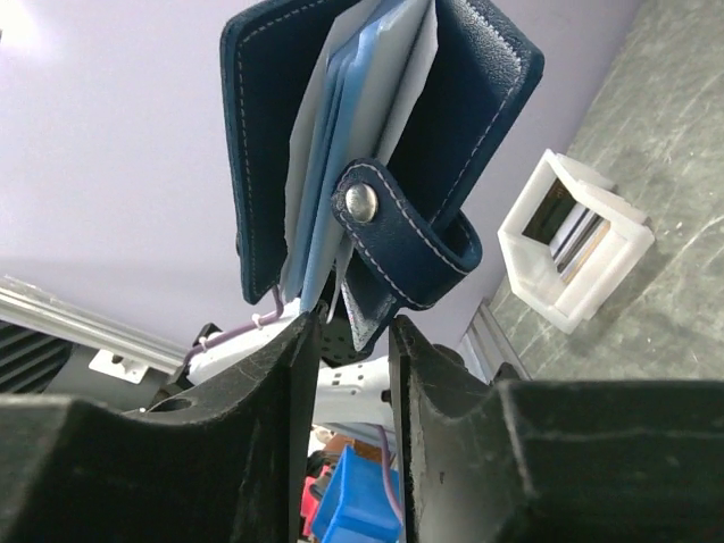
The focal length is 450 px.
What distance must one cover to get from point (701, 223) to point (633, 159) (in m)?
0.15

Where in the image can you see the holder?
(476, 148)

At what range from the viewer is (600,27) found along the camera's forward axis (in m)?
0.62

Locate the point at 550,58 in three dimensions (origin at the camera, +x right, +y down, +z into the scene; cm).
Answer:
(27.6, -31.2, 64.1)

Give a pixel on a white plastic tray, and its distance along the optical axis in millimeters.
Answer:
[573, 237], 497 millimeters

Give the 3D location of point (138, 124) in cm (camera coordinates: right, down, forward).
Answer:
(-34.6, -22.8, 69.1)

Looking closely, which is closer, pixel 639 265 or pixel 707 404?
pixel 707 404

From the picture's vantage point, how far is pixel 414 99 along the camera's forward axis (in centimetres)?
10.7

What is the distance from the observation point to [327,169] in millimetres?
119

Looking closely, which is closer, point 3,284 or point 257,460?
point 257,460

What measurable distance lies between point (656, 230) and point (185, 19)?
665 mm

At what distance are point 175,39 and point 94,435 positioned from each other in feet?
2.48

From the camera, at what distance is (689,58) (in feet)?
1.45

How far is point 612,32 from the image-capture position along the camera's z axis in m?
0.62

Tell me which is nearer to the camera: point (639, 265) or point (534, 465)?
point (534, 465)

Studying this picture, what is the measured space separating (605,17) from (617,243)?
42.7 centimetres

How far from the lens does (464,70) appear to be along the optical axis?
97 millimetres

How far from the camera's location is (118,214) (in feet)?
2.41

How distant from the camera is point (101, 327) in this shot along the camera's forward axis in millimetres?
778
